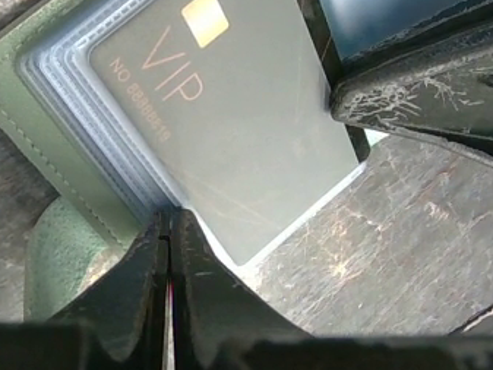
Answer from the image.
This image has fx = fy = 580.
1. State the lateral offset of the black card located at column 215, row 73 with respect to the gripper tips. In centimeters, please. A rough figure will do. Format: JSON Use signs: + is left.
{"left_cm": -1}
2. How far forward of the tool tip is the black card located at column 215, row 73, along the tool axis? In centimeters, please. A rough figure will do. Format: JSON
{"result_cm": 2}
